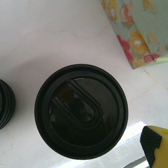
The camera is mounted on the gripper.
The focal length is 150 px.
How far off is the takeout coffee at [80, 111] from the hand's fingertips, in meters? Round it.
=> 0.04 meters
